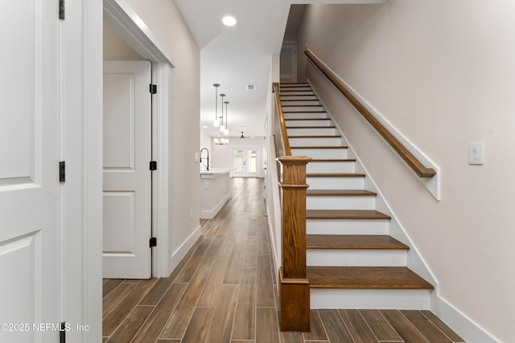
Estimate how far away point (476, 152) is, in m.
1.45
